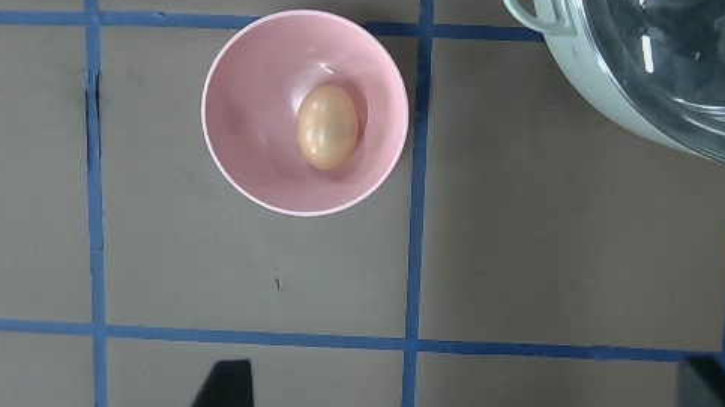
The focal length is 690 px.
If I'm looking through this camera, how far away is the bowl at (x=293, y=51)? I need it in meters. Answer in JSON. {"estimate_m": 0.477}
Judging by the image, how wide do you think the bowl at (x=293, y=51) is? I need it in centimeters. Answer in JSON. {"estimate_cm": 13.4}
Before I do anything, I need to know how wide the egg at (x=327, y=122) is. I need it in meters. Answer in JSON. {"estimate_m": 0.044}
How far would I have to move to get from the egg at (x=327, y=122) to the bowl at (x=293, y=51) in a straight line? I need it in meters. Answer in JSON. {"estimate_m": 0.055}
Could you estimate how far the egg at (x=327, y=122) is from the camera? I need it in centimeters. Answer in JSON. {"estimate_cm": 47.2}
